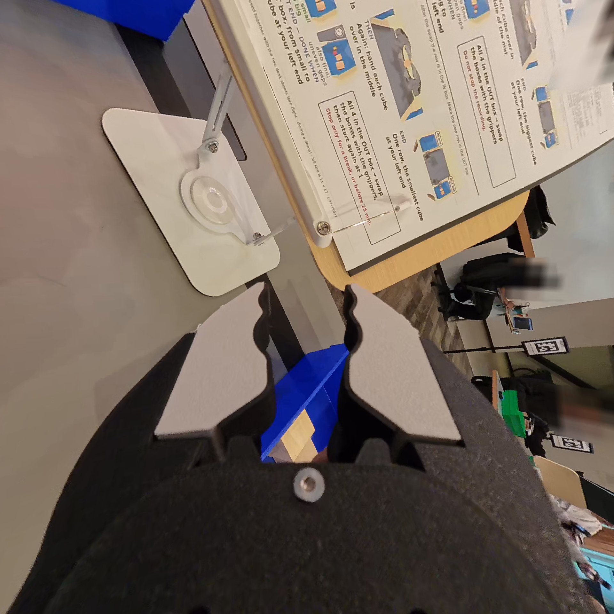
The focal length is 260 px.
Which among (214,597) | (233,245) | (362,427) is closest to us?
(214,597)

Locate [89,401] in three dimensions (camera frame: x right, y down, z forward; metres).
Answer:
(-0.185, 0.081, 0.219)

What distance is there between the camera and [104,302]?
0.788 ft

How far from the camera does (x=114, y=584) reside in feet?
0.124

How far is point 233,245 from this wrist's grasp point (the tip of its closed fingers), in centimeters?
25.3

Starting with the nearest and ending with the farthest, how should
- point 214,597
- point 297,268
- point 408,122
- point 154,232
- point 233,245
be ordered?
point 214,597, point 408,122, point 154,232, point 233,245, point 297,268

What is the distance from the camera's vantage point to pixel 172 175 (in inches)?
12.31

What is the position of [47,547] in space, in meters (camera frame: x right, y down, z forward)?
(-0.045, 0.041, 0.044)

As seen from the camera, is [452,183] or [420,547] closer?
[420,547]

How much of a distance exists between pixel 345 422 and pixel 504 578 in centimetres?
4.2

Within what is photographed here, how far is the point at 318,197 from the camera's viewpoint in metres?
0.219

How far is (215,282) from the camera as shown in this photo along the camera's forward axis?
0.327m

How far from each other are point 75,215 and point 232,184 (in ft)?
0.653

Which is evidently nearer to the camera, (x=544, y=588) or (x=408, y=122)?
(x=544, y=588)

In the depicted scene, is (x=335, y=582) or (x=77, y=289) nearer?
(x=335, y=582)

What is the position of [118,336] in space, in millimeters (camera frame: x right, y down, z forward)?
(-178, 28, 244)

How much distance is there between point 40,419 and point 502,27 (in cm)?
51.3

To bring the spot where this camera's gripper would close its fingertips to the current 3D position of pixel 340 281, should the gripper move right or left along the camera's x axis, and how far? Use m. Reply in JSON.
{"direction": "right", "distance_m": 0.031}

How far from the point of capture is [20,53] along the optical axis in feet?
0.756

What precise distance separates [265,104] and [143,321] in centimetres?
22.6

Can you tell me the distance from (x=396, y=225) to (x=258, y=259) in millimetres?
214

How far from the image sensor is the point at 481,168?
0.250 m

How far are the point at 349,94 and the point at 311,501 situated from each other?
0.280 meters

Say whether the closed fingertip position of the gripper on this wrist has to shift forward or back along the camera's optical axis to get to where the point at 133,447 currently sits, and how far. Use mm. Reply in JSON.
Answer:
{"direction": "back", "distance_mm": 85}

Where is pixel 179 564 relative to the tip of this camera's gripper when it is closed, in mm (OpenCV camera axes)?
(-20, 50, -103)

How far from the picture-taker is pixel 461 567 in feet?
0.132

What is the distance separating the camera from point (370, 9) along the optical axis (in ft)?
0.697
